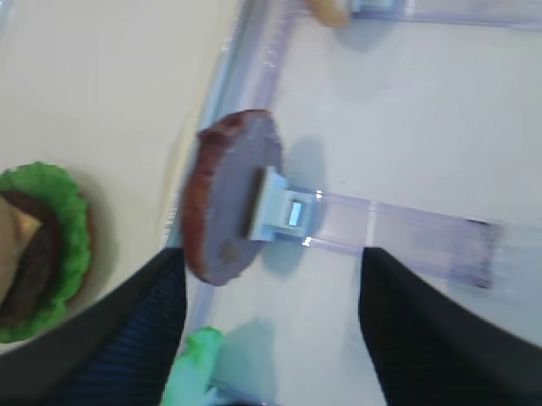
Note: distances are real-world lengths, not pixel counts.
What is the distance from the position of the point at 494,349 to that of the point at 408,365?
2.2cm

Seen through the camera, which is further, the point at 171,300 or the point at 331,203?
the point at 331,203

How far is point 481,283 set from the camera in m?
0.217

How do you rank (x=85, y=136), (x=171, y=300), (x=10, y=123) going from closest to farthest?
1. (x=171, y=300)
2. (x=85, y=136)
3. (x=10, y=123)

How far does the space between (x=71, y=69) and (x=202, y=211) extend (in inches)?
9.48

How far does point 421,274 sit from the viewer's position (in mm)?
226

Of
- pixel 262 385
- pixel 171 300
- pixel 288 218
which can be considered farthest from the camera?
pixel 262 385

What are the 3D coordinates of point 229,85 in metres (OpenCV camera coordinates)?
(-0.031, -0.073, 0.288)

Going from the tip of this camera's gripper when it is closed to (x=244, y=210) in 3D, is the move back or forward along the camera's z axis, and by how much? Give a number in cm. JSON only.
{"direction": "forward", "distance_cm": 7.0}

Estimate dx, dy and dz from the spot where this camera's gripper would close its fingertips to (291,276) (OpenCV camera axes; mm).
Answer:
(11, 27, 128)

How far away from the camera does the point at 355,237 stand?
0.791ft

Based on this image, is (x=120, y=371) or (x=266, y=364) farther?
(x=266, y=364)

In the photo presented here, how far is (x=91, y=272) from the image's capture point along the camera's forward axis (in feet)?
0.964

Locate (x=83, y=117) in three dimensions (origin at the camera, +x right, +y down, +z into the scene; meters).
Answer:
(-0.148, -0.056, 0.323)

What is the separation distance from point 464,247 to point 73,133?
286mm

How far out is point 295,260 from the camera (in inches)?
9.87

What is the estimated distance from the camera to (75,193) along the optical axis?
281mm

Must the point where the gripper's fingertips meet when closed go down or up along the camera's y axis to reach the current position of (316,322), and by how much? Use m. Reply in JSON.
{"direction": "down", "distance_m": 0.052}

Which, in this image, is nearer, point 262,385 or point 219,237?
point 219,237

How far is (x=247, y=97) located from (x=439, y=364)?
0.236m

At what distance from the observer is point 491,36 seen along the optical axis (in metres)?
0.237

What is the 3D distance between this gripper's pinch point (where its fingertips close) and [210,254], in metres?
0.060

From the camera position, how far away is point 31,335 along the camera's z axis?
0.277 m

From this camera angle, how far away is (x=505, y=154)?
22.3 centimetres

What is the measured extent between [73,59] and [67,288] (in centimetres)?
18.8

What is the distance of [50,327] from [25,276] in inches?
1.88

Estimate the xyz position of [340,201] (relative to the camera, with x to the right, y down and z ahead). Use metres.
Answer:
(0.040, 0.007, 0.248)
